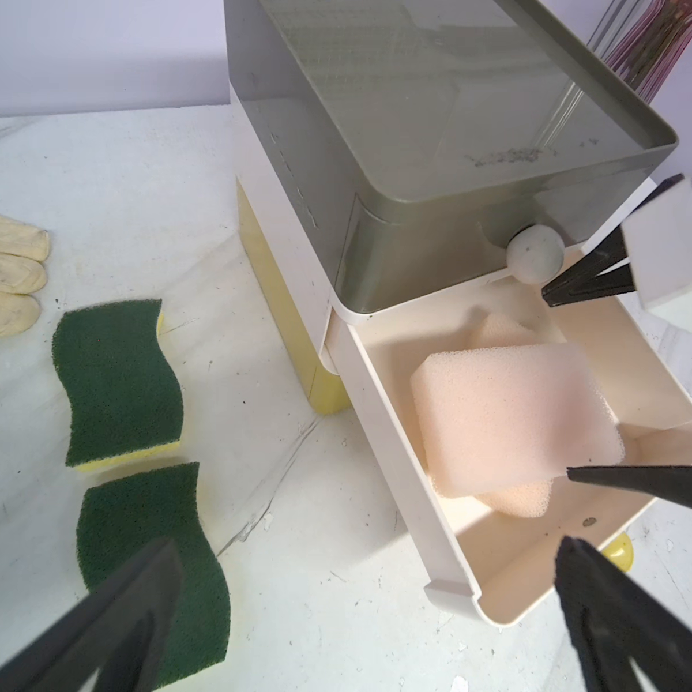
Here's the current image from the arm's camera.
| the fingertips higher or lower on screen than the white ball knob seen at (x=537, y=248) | lower |
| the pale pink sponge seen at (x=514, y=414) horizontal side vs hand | right |
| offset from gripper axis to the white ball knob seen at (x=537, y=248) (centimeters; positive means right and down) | (8, -4) |
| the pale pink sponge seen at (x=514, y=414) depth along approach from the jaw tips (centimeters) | 11 |
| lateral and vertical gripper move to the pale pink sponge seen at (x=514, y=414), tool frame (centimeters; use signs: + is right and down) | (8, 4) |
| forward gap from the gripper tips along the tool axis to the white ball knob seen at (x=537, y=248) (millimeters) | 133 |
